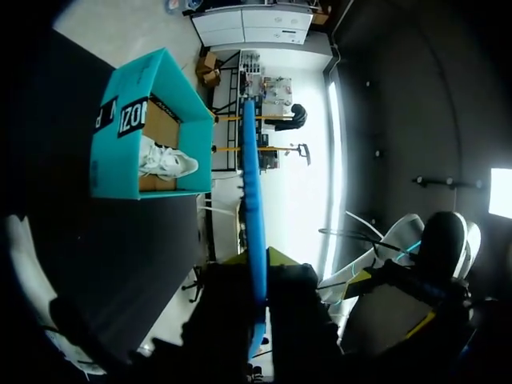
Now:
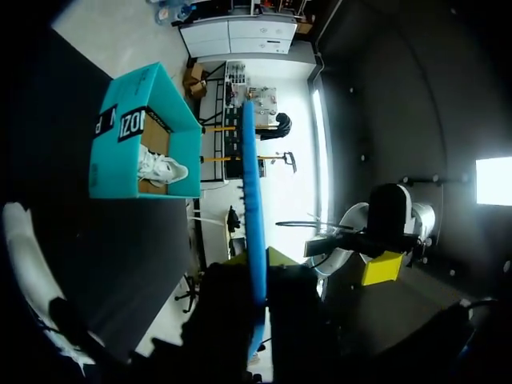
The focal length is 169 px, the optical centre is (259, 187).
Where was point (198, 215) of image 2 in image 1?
[209, 205]
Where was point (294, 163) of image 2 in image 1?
[308, 155]
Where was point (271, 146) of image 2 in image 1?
[286, 137]
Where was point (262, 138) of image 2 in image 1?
[276, 129]
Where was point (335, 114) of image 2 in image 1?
[351, 108]
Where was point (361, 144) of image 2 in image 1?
[376, 139]
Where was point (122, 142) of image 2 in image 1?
[122, 137]
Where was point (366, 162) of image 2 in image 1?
[381, 158]
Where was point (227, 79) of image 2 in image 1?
[241, 68]
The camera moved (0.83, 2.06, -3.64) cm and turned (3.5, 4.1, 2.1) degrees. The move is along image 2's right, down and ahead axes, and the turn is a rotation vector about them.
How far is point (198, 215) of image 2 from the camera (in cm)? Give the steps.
Match in image 1: (209, 205)
Lens distortion: small
Corrected for the turn = (209, 205) rotated by (-3.5, -4.1, -2.1) degrees = (196, 218)
Parallax in y = 218 - 215 = 3 px, too small to triangulate
Depth by eye ≈ 310.6 cm
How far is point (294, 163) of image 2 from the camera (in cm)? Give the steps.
Match in image 1: (308, 155)
Lens distortion: small
Corrected for the turn = (308, 155) rotated by (-3.5, -4.1, -2.1) degrees = (294, 165)
Parallax in y = 165 - 163 = 2 px, too small to triangulate
Depth by eye ≈ 243.2 cm
